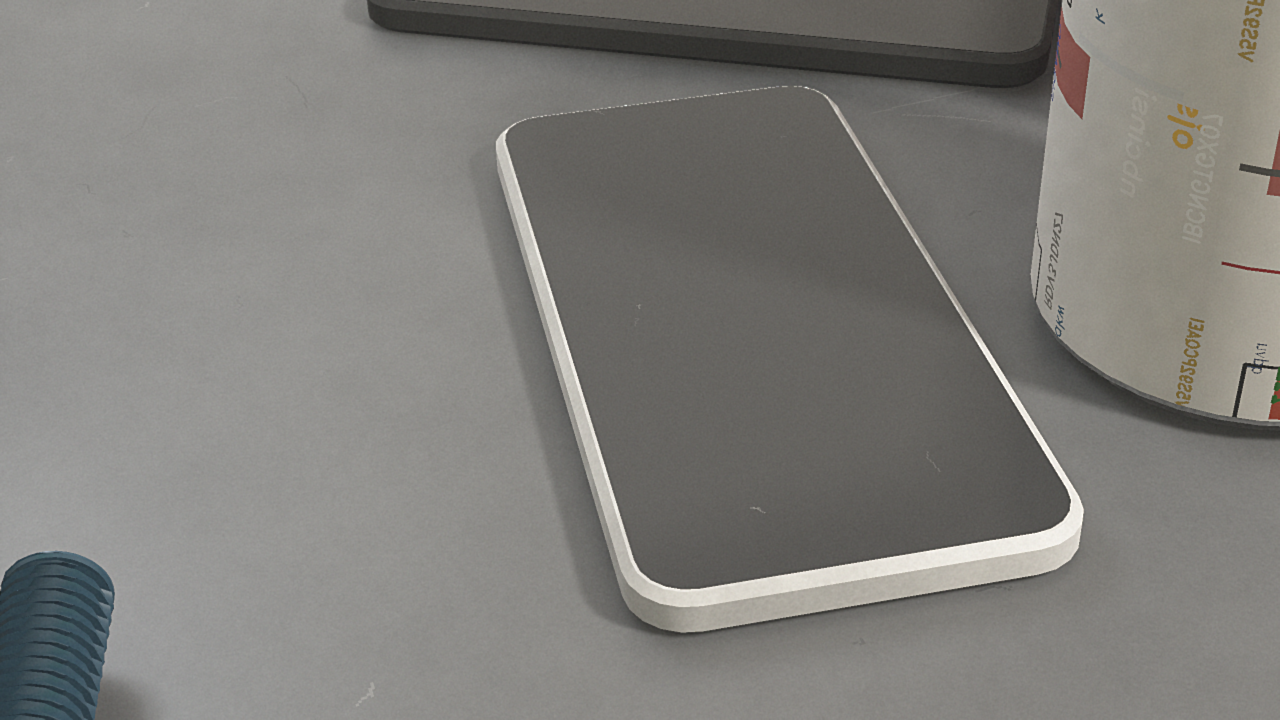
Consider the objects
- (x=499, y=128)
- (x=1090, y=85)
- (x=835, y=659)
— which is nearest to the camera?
(x=835, y=659)

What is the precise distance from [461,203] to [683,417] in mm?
91

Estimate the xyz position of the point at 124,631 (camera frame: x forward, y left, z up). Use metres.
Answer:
(0.273, 0.076, -0.040)

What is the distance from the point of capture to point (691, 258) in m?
0.335

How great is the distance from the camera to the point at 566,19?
416 millimetres

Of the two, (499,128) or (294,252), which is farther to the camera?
(499,128)

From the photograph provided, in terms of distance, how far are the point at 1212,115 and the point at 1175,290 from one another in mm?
31

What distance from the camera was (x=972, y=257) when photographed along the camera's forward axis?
0.347 metres

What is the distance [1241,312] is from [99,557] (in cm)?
18.0

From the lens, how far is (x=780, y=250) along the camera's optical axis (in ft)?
1.102

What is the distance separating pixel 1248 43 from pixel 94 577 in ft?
0.585

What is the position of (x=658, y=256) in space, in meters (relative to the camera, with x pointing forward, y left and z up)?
(0.336, -0.003, 0.019)

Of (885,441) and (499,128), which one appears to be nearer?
(885,441)

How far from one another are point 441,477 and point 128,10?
0.647ft

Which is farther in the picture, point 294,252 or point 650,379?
point 294,252

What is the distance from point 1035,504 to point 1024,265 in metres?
0.078

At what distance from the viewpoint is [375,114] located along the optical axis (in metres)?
0.398

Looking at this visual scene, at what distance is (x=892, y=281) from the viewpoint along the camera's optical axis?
327mm

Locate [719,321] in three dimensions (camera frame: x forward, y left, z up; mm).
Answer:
(319, -14, 7)

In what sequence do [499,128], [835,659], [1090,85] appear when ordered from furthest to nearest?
[499,128] → [1090,85] → [835,659]

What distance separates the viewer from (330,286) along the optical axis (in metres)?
0.345

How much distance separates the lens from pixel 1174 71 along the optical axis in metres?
0.273

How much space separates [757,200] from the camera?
13.78 inches
